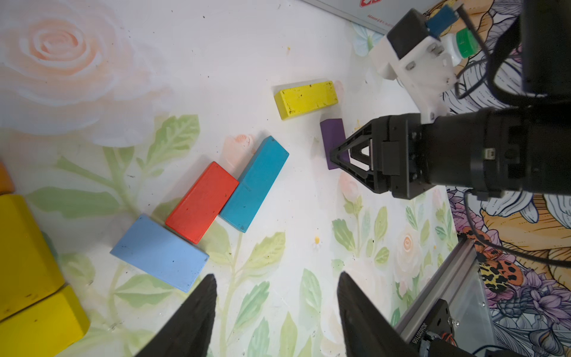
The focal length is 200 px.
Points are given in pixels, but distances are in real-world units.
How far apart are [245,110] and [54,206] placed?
6.44 inches

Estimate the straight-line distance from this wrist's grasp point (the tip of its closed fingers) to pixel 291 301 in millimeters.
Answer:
149

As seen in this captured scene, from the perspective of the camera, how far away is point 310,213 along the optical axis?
0.802ft

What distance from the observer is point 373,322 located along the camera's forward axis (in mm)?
68

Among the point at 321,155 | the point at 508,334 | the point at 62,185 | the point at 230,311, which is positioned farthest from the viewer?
the point at 508,334

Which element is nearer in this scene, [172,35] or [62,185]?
[62,185]

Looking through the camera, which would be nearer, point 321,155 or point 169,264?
point 169,264

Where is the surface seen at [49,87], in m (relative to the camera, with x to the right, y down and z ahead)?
(-0.159, -0.056, 0.138)

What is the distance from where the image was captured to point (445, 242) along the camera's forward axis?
1.377ft

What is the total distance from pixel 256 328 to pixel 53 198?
0.191 metres

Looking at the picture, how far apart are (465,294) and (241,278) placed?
1.756 ft

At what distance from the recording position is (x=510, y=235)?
447 mm

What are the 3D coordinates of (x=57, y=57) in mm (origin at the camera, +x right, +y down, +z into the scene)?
(-158, -77, 142)

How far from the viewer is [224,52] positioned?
0.692 ft

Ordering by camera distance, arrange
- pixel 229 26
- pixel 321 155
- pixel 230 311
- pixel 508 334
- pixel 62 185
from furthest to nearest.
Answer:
pixel 508 334, pixel 321 155, pixel 229 26, pixel 230 311, pixel 62 185

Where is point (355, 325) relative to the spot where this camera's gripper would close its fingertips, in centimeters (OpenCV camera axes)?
(3.1, 0.8, -1.4)

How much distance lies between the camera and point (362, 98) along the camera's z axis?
330 mm

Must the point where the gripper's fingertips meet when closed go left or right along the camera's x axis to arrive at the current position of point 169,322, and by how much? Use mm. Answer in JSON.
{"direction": "left", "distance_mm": 36}

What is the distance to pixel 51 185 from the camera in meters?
0.133

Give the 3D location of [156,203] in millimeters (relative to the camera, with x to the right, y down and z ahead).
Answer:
(-101, 23, 164)

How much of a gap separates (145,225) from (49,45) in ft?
0.446

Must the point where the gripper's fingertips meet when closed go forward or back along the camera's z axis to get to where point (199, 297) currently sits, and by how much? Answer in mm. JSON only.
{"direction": "back", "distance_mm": 19}

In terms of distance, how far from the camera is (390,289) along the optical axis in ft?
1.013

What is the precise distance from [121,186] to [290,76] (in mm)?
207

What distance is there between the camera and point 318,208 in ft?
0.825

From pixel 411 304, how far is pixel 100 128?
463 mm

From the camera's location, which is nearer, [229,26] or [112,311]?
[112,311]
